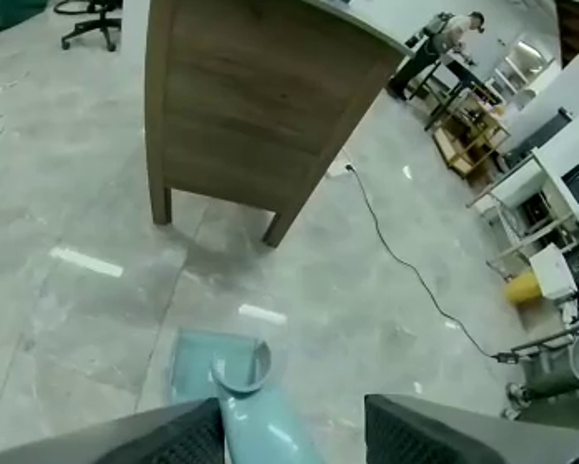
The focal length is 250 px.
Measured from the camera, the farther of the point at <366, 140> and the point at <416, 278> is the point at <366, 140>.
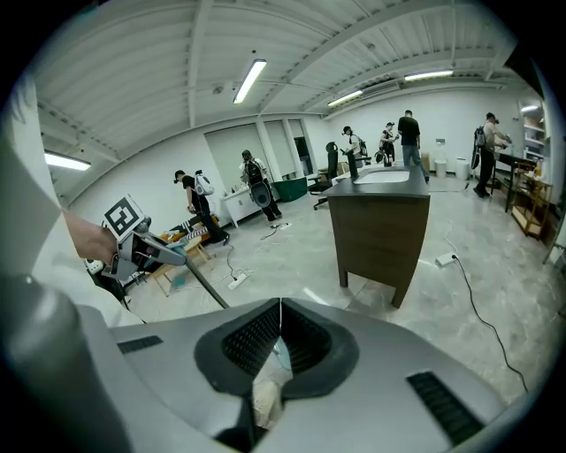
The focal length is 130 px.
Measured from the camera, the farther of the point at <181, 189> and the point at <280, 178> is the point at <280, 178>.
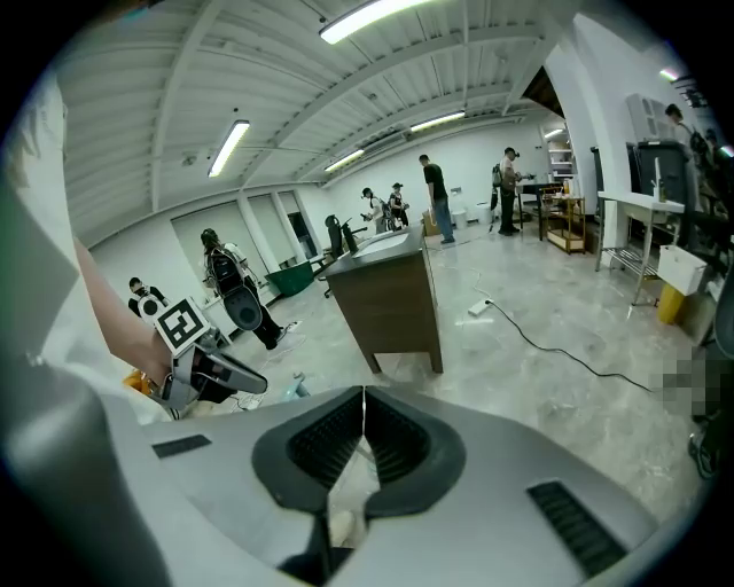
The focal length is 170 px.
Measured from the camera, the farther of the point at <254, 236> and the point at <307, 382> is the point at <254, 236>.
